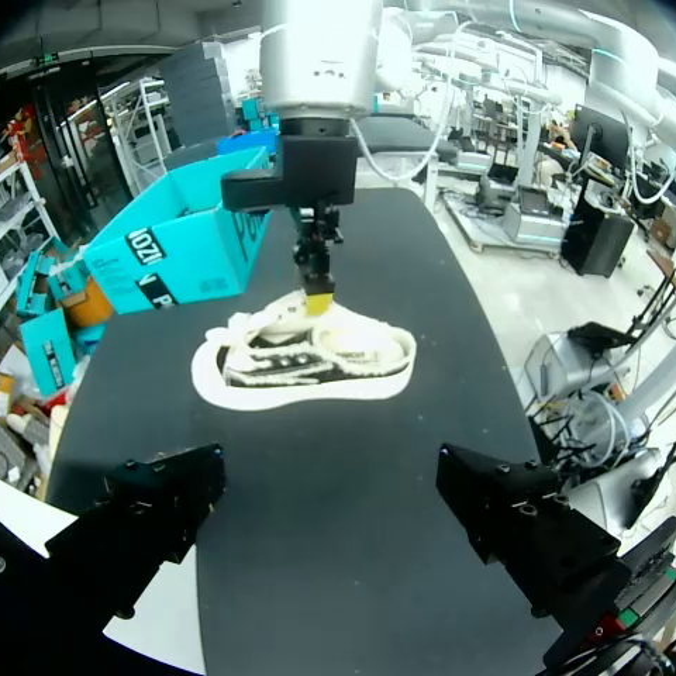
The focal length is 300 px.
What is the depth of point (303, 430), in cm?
31.8
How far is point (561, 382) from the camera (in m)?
0.800
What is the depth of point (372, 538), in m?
0.238
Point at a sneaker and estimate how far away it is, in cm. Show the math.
Position in the image: (279, 355)
Endpoints: (298, 291), (307, 399)
Size in the image = sqrt((307 - 298)**2 + (399 - 291)**2) = 108 px
True size ~ 12.3 cm
Distance = focal length * true size / size in the image = 300 * 12.3 / 108 = 34.2 cm
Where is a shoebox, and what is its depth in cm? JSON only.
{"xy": [172, 249], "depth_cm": 38.9}
